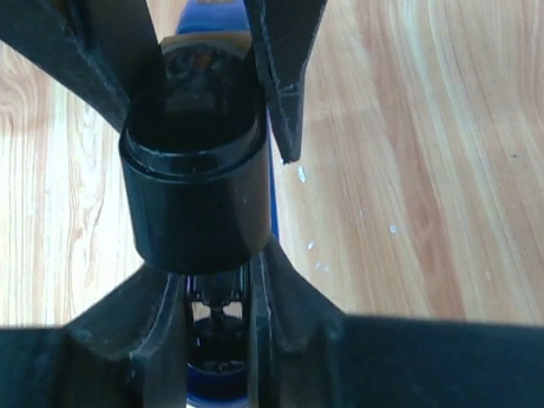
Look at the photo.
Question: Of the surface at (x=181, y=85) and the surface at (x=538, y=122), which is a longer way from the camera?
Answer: surface at (x=538, y=122)

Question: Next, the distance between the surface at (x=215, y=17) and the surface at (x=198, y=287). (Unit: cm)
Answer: 8.9

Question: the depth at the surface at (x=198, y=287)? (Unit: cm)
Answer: 10.1

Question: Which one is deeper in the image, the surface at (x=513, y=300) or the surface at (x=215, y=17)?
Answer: surface at (x=513, y=300)

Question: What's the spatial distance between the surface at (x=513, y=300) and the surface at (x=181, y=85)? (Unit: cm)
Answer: 19.5

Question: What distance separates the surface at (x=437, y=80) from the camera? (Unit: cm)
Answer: 26.4

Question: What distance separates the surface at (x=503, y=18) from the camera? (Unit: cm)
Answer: 26.4

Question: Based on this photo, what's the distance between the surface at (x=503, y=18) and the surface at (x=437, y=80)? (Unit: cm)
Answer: 4.6

